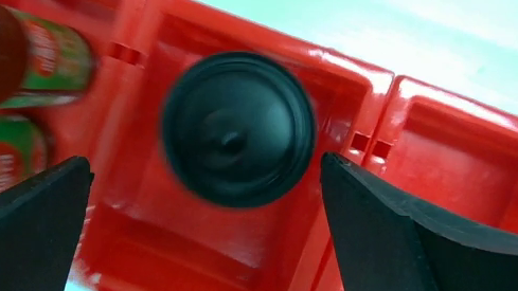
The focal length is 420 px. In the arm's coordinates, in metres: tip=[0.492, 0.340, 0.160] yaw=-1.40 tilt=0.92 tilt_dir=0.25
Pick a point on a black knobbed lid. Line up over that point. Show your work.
Black knobbed lid: at (239, 126)
Going straight down, the gripper lands at: (209, 160)
Gap right in the image: about 0.011 m
Gap up in the image: about 0.012 m
Image right, in the arm's axes = (cos(yaw), sin(yaw)) = (cos(-1.40), sin(-1.40)) = (0.170, -0.985)
Image up, in the arm's axes = (-sin(yaw), cos(yaw)) = (0.985, 0.170)
Move = gap right * image right + gap up * image up = 0.011 * (0.170, -0.985) + 0.012 * (0.985, 0.170) = (0.014, -0.009) m
Target = tip + move = (0.492, 0.340) + (0.014, -0.009) = (0.506, 0.331) m
Distance to move = sqrt(0.014^2 + (-0.009)^2) = 0.017 m
Lined up to begin with (within 0.02 m)? 0.017 < 0.02, so yes
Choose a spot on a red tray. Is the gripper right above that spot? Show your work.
Red tray: at (230, 274)
Going straight down, the gripper lands at: (209, 160)
Gap right in the image: about -0.004 m
Gap up in the image: about -0.083 m
Image right, in the arm's axes = (cos(yaw), sin(yaw)) = (cos(-1.40), sin(-1.40)) = (0.170, -0.985)
Image up, in the arm's axes = (-sin(yaw), cos(yaw)) = (0.985, 0.170)
Move = gap right * image right + gap up * image up = -0.004 * (0.170, -0.985) + (-0.083) * (0.985, 0.170) = (-0.082, -0.010) m
Target = tip + move = (0.492, 0.340) + (-0.082, -0.010) = (0.410, 0.330) m
Distance to move = sqrt((-0.082)^2 + (-0.010)^2) = 0.083 m
Lined up (within 0.02 m)? 0.083 >= 0.02, so no
